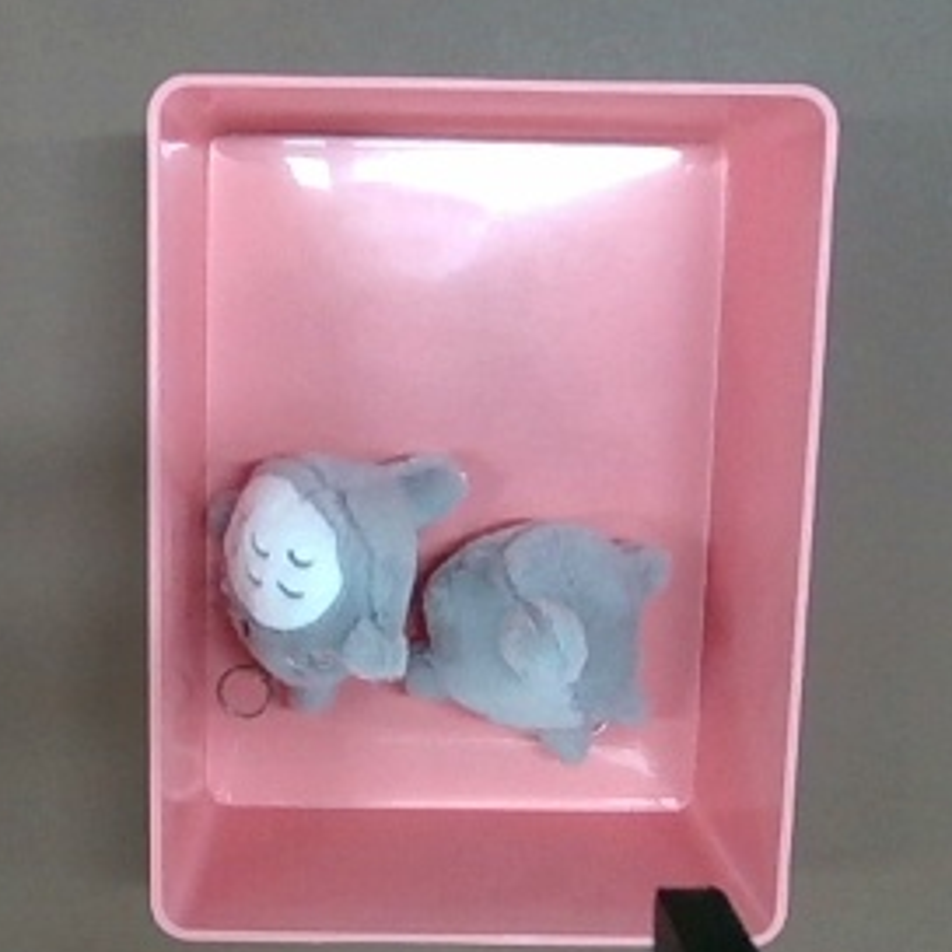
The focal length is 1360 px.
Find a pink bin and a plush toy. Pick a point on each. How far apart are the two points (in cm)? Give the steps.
Pink bin: at (551, 285), depth ≈ 57.8 cm
Plush toy: at (533, 607), depth ≈ 51.9 cm
Offset across the image ≈ 13.0 cm
Depth offset = 57.8 - 51.9 = 5.9 cm
Distance = sqrt(offset across the image^2 + depth offset^2) = sqrt(13.0^2 + 5.9^2) = 14.3 cm
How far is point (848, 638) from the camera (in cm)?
59.8
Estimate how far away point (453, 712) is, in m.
0.604
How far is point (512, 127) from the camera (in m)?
0.540
